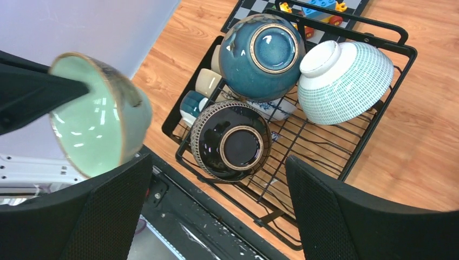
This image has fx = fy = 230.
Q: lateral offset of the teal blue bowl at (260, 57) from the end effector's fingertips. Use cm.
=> Right 4.5 cm.
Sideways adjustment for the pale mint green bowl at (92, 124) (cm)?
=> Left 13.8 cm.
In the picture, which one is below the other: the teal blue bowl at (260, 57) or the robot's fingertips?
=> The robot's fingertips.
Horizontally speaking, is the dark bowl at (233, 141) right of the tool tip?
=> Yes.
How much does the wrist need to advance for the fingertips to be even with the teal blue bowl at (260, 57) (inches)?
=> 6.5 in.
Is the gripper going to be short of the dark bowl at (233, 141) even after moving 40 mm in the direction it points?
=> Yes.
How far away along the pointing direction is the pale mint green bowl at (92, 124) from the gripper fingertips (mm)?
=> 81 mm.
